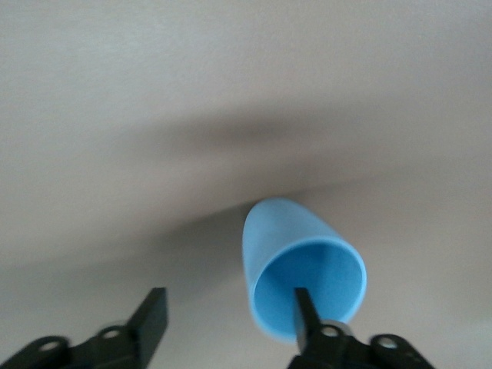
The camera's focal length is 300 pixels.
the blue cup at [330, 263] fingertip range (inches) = 4.3
